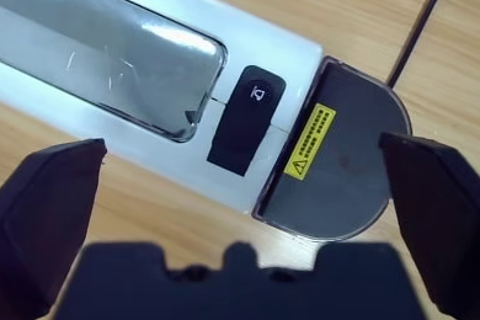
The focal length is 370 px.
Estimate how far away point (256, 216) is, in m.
0.220
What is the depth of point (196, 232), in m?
0.394
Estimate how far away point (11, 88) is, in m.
0.181
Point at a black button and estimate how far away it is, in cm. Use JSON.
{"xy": [248, 118], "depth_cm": 16.2}
